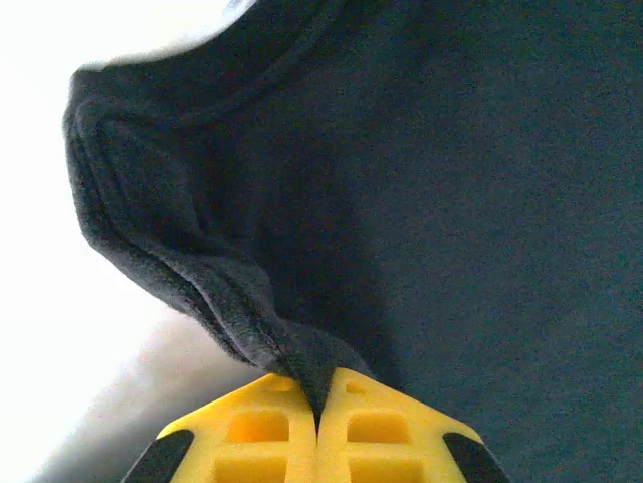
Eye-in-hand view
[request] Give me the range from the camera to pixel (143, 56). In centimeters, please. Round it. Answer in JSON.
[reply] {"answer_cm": 13}
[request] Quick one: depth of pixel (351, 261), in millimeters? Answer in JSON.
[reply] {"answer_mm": 170}
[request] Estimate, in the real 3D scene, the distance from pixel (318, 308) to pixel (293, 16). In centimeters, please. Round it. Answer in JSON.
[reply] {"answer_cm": 11}
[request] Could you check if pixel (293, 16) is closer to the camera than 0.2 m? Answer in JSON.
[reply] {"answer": true}
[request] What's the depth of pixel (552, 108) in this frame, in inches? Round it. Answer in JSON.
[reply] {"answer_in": 7}
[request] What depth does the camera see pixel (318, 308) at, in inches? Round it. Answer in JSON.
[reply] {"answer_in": 7}
